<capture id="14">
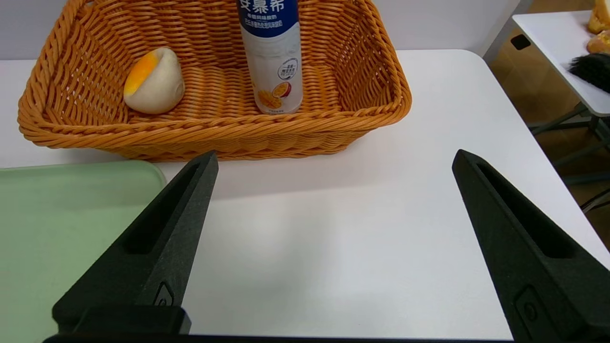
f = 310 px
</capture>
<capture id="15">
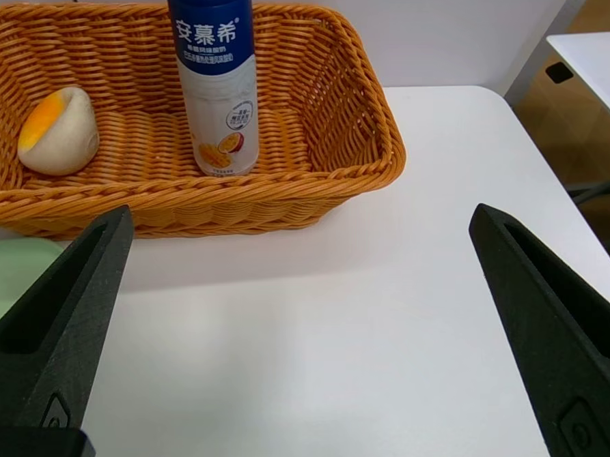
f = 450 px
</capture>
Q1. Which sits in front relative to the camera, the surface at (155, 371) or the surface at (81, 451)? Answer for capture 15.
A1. the surface at (81, 451)

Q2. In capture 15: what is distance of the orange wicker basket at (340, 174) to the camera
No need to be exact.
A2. about 0.27 meters

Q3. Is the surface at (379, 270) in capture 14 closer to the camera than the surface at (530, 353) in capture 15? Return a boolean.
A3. false

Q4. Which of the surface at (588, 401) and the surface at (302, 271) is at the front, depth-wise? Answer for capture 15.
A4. the surface at (588, 401)

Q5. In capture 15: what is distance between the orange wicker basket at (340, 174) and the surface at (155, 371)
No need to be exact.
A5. about 0.17 meters

